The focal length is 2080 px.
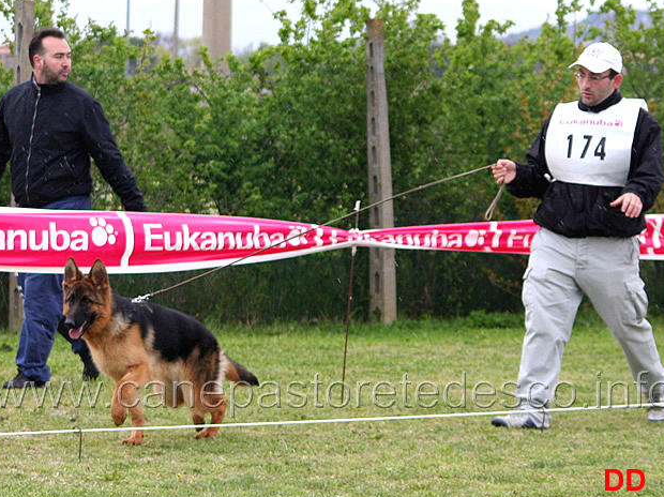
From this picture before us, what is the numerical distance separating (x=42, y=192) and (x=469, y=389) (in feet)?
10.8

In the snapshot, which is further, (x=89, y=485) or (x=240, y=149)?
(x=240, y=149)

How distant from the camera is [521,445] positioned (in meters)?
10.6

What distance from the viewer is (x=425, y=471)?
9.29 meters

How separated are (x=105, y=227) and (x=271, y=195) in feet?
24.8

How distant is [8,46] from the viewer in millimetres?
21753

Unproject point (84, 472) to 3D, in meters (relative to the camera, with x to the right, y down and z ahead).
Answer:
(-1.09, 0.98, 9.12)

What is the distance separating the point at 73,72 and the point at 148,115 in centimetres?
93

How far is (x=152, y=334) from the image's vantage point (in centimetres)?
1118

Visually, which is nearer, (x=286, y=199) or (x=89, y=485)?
(x=89, y=485)

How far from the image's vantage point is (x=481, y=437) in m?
11.0

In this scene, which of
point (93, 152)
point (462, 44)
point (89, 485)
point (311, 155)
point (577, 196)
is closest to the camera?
point (89, 485)

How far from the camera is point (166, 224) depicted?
1384cm

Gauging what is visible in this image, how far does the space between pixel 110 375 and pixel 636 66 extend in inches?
562

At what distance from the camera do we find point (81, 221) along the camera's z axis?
13.2m

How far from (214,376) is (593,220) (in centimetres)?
226

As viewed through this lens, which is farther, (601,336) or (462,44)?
(462,44)

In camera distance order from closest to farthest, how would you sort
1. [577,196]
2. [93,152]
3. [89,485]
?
[89,485], [577,196], [93,152]

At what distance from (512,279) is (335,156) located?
9.02 ft

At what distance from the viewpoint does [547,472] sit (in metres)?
9.23

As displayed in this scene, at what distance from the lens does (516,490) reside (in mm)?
8530

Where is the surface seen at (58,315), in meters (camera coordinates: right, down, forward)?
(-1.83, 0.45, 13.95)

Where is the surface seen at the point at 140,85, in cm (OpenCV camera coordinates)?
(-187, -160, 2038)
